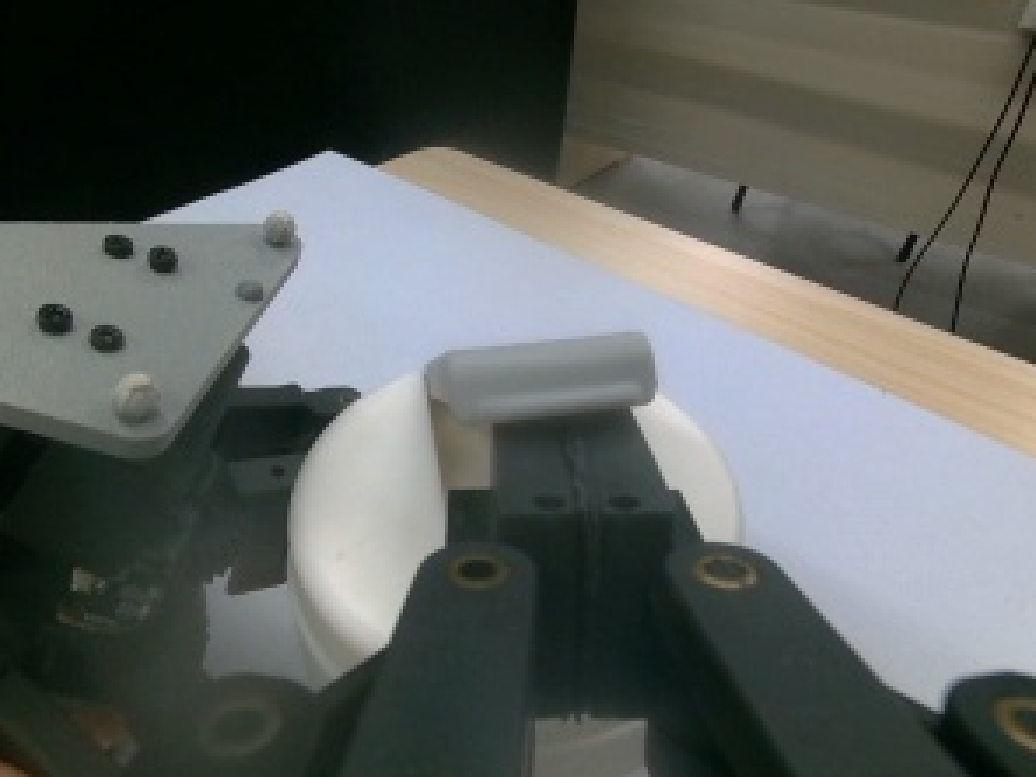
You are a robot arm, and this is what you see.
The short grey bar length? Round it. Write numbers in words.
Answer:
three centimetres
Which of the short grey bar and the lid is at the greater distance from the camera?
Answer:
the lid
